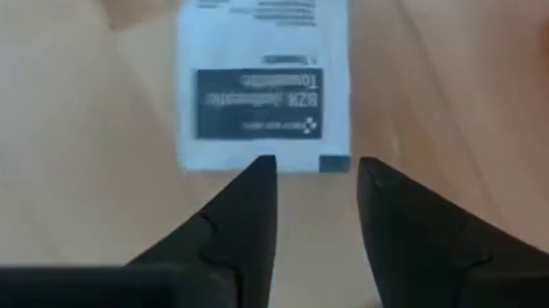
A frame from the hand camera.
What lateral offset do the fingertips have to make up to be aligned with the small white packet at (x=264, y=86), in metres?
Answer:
The side offset from the fingertips to the small white packet at (x=264, y=86) works out to 0.014 metres left.
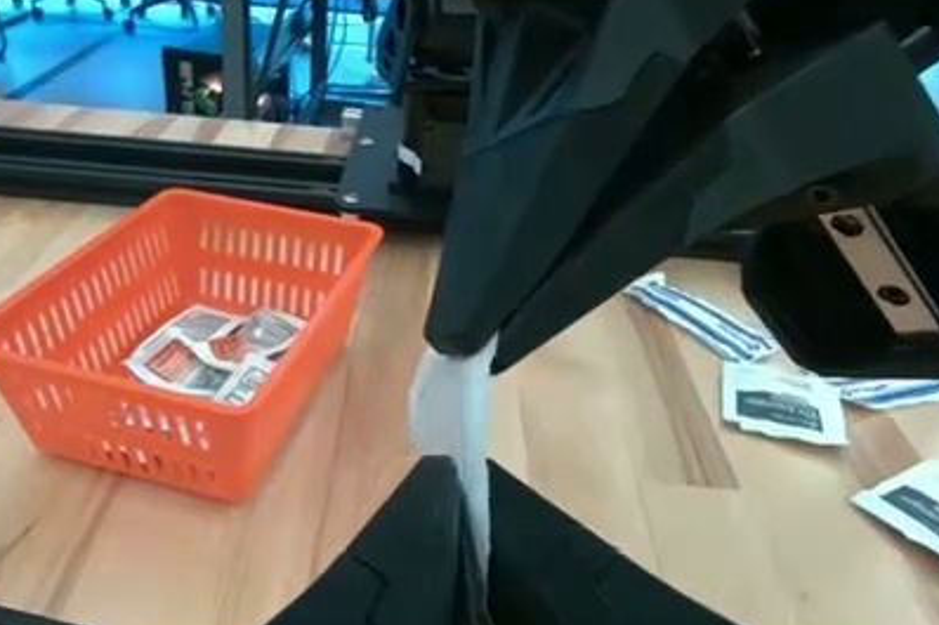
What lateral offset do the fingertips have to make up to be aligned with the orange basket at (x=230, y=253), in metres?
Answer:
The side offset from the fingertips to the orange basket at (x=230, y=253) works out to 0.093 metres left.
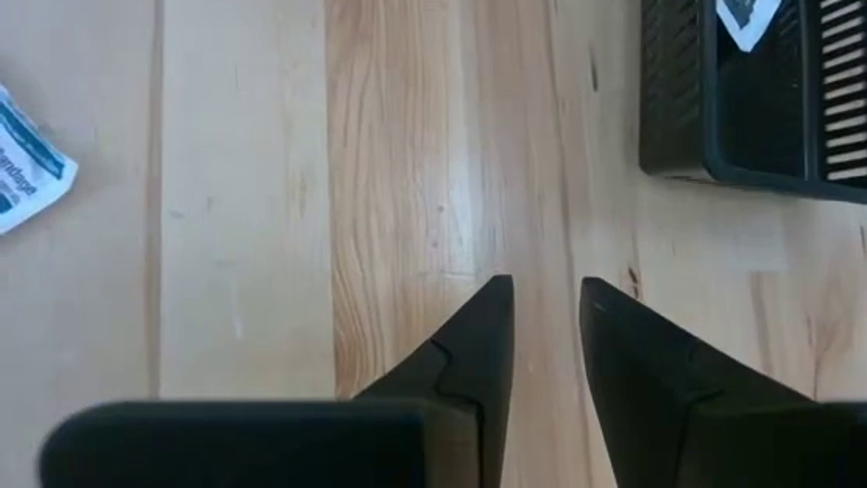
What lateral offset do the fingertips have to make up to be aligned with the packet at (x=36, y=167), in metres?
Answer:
The side offset from the fingertips to the packet at (x=36, y=167) works out to 0.128 metres left.
